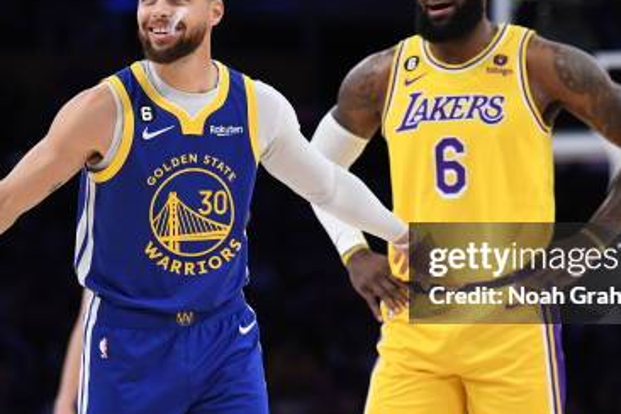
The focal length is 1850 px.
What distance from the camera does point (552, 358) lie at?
240 inches

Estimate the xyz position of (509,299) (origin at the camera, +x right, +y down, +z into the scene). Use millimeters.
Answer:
(657, 305, 6094)

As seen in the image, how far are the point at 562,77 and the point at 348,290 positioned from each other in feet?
44.8

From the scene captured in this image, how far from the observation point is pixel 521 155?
6125mm

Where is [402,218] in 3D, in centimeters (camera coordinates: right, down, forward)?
(31, 4, 623)

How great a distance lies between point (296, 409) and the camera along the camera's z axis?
17.1 meters

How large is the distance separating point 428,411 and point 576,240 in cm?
75

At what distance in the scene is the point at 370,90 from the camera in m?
6.47

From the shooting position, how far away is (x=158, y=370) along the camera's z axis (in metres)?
5.36

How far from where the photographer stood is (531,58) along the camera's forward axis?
619 centimetres

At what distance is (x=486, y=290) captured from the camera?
6.09 m

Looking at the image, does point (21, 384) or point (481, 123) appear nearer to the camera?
point (481, 123)

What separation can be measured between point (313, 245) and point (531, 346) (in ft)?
46.0

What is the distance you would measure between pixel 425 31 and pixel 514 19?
5.91 meters

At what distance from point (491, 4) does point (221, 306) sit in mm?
9149

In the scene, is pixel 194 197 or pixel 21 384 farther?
pixel 21 384

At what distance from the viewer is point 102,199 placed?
5355 mm

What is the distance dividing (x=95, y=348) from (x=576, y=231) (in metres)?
1.71

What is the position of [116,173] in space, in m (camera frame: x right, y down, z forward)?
(-0.56, -0.10, 5.33)

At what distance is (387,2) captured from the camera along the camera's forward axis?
21301 mm

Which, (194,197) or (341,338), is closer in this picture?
(194,197)
